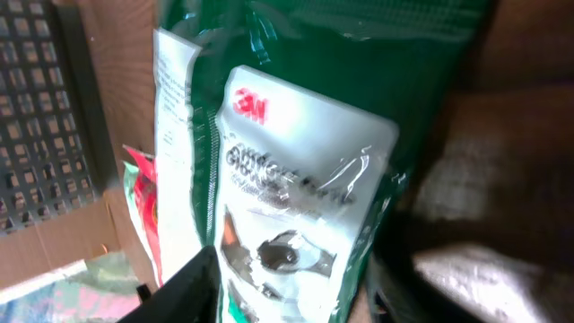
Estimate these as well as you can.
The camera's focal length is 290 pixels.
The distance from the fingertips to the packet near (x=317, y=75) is 6.1 centimetres.
